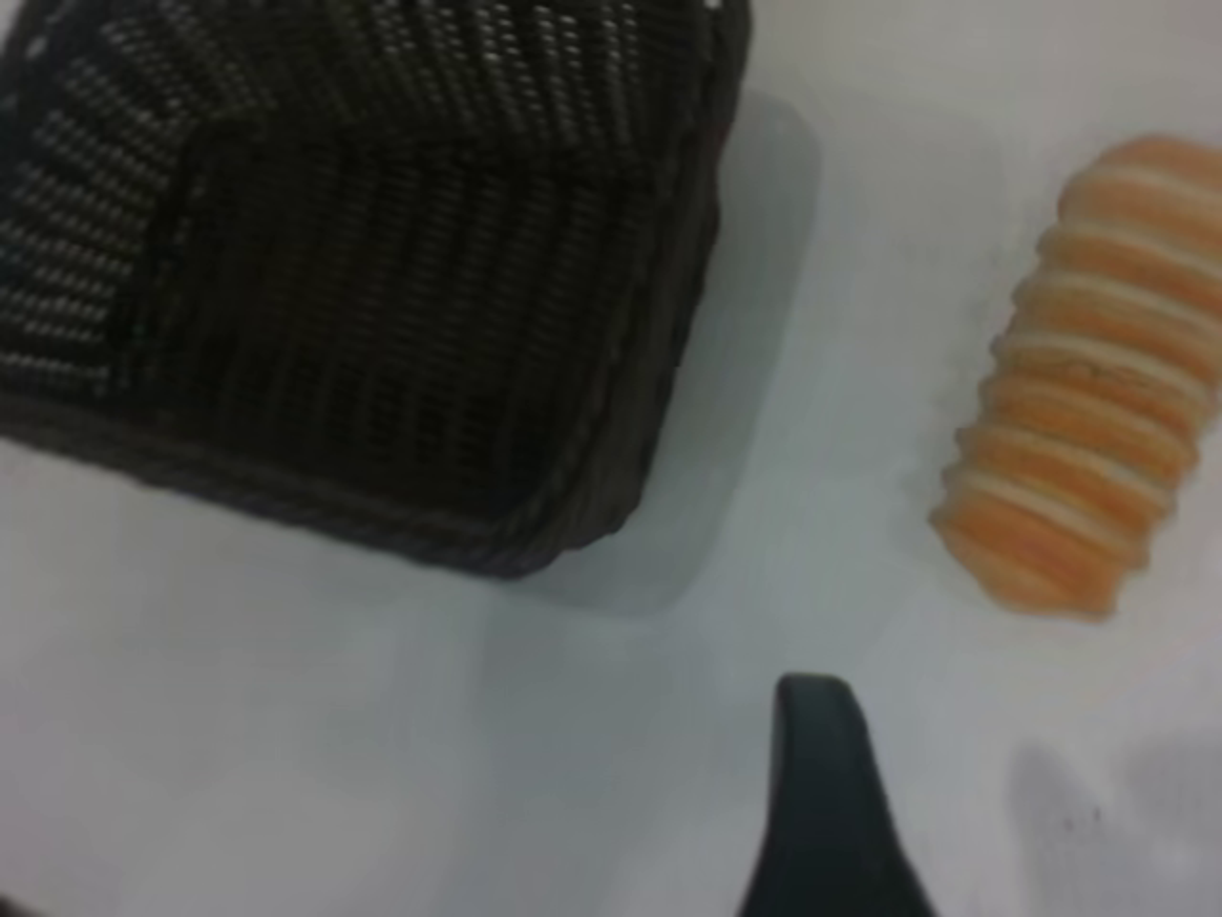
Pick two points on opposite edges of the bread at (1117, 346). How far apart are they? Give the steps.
Real span ≈ 15.0 cm
Opposite edges: (1016, 607), (1196, 146)
Apparent span = √((1196 − 1016)² + (607 − 146)²) = 495 px
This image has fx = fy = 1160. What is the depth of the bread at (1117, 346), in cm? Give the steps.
Distance from the camera = focal length × real span ÷ apparent span = 1160 × 15.0 ÷ 495 = 35.2 cm
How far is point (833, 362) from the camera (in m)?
0.41
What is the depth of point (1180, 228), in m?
0.34
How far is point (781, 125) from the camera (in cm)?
44.2
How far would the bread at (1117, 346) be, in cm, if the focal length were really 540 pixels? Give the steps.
Distance from the camera = focal length × real span ÷ apparent span = 540 × 15.0 ÷ 495 = 16.4 cm
